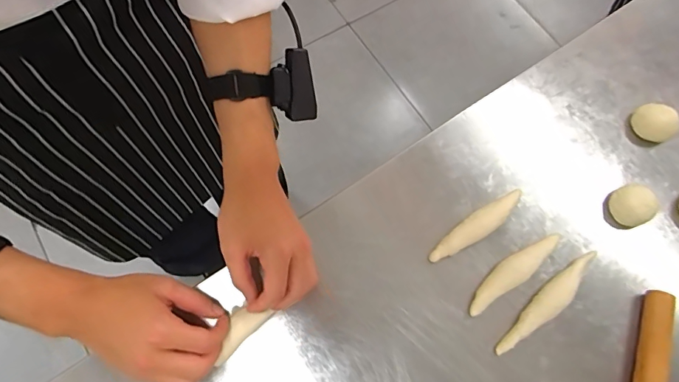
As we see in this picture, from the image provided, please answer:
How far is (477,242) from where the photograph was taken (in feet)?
1.622

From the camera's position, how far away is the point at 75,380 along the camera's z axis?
1.416 ft

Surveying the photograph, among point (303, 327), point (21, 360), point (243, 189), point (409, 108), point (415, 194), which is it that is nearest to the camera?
point (243, 189)

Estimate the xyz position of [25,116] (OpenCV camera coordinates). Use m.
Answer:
(-0.333, -0.079, 0.465)

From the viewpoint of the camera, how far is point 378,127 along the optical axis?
141.9cm

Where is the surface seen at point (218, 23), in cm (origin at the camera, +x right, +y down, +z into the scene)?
(-10.4, -14.3, 37.6)

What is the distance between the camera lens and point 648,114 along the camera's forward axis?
54.5 centimetres

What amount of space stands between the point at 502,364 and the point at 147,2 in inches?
21.71

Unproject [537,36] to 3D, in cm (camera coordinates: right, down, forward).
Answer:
(74.2, -57.9, 164.2)

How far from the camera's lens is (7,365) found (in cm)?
112.6

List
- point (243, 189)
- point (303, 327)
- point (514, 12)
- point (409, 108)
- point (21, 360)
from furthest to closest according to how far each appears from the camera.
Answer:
point (514, 12)
point (409, 108)
point (21, 360)
point (303, 327)
point (243, 189)

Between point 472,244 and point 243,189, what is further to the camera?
point 472,244

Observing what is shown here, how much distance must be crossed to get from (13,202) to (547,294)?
66.2cm

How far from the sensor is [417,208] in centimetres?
50.4

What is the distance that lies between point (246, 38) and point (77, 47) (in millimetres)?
195

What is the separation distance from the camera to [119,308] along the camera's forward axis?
38.4cm

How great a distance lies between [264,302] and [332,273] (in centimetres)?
9.2

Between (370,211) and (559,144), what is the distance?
0.273 metres

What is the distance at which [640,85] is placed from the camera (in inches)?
22.50

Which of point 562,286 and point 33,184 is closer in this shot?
point 562,286

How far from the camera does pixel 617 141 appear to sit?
21.84 inches

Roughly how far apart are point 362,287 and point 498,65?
4.487ft

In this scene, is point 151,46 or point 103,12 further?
point 151,46
